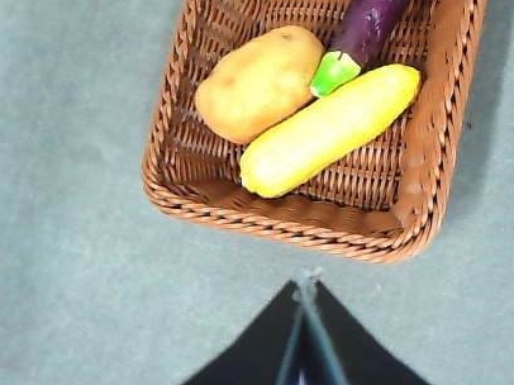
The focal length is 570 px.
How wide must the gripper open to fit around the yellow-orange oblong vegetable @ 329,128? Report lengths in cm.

Something like 3.9 centimetres.

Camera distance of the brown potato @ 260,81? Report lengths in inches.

I'd say 13.8 inches.

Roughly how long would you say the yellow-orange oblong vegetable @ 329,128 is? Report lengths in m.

Maybe 0.133 metres.

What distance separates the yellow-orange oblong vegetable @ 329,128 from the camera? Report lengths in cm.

It's roughly 35.7 centimetres from the lens.

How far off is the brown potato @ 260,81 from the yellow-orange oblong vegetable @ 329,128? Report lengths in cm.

Close to 5.2 centimetres.

